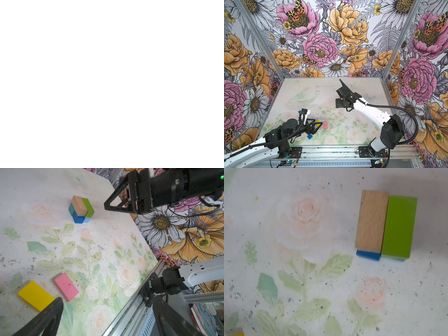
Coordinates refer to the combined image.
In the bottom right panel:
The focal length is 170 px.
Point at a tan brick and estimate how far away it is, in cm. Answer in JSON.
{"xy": [371, 220], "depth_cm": 18.4}
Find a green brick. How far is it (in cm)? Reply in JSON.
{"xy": [399, 225], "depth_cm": 18.0}
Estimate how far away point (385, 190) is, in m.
0.24
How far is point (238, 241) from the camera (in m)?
0.28
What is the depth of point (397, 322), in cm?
23.4
